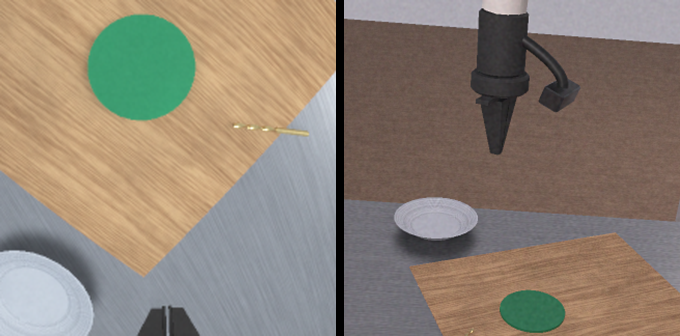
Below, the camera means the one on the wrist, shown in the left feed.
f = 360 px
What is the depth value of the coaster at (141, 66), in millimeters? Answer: About 310 mm from the camera.
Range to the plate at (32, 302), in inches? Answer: Its depth is about 15.0 in.
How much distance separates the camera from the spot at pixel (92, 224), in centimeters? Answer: Around 35.7 cm.
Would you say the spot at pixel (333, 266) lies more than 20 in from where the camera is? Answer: No.
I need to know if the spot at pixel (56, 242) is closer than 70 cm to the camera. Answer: Yes.
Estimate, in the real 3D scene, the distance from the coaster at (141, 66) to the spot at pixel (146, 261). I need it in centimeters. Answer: Close to 19.9 cm.
